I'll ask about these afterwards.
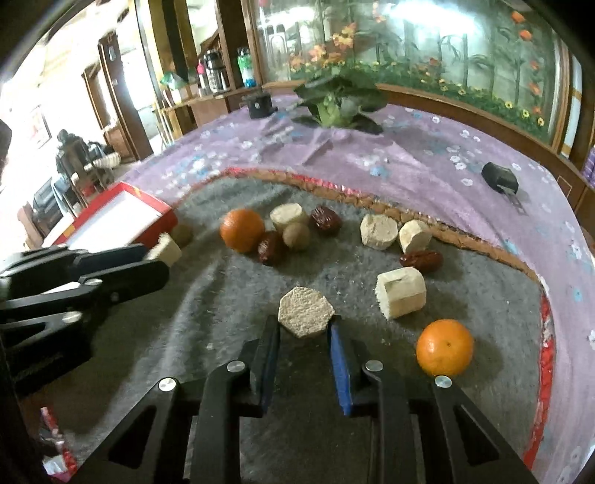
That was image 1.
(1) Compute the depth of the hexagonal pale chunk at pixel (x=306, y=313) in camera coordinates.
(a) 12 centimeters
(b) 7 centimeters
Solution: a
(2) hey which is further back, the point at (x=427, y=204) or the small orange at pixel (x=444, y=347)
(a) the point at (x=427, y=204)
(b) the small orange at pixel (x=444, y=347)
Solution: a
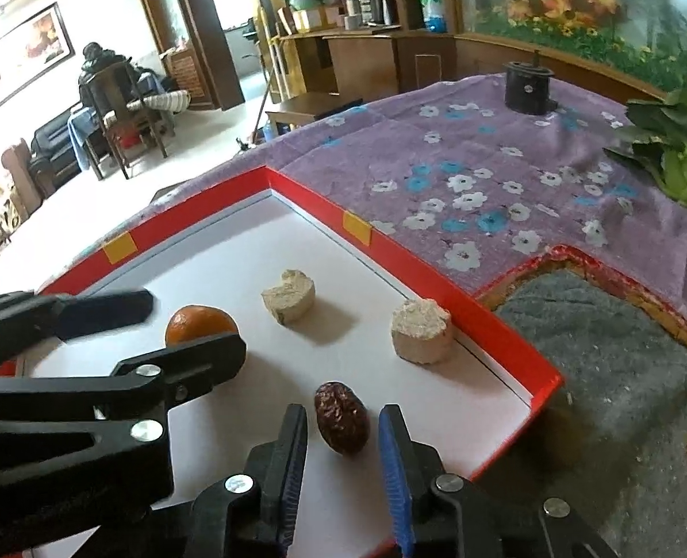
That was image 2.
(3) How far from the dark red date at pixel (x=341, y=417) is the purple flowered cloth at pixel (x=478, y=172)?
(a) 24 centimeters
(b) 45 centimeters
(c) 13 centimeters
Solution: a
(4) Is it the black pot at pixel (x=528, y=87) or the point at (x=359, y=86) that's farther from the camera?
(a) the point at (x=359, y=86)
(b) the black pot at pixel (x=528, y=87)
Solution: a
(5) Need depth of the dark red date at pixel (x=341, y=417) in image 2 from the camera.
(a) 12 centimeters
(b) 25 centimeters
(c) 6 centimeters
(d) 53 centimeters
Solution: a
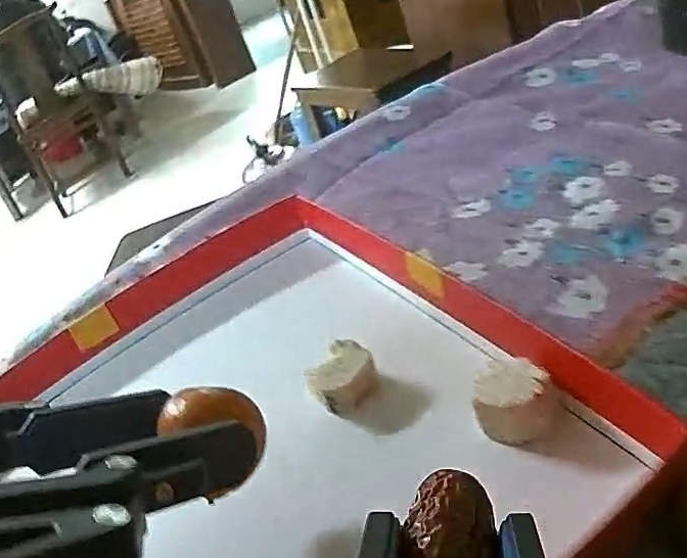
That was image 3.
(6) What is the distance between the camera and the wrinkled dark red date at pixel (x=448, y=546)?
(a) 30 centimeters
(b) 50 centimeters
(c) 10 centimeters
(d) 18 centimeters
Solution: c
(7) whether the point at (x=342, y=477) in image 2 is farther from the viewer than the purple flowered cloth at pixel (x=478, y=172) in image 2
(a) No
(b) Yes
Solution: a
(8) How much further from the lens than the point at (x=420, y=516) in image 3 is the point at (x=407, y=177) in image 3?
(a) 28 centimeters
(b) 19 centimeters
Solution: a
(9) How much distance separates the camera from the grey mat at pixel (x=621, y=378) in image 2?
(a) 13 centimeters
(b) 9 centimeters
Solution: a
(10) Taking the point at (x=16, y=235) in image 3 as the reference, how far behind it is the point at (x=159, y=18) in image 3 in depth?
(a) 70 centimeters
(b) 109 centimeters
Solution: a
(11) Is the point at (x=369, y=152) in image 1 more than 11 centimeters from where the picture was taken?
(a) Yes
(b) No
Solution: a
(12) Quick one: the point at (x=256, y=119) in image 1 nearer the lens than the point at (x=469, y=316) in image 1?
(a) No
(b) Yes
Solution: a
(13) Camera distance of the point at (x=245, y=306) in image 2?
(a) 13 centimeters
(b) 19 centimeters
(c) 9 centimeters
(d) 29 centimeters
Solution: b
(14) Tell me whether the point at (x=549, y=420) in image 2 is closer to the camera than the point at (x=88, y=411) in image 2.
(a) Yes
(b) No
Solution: b
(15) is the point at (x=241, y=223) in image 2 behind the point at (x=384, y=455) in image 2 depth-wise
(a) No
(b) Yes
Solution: b
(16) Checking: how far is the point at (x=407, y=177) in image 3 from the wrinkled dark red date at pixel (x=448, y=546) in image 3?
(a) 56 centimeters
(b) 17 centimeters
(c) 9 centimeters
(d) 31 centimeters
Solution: d
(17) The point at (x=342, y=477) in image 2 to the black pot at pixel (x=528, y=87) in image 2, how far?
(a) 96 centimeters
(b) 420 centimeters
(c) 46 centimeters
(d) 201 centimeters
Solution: c
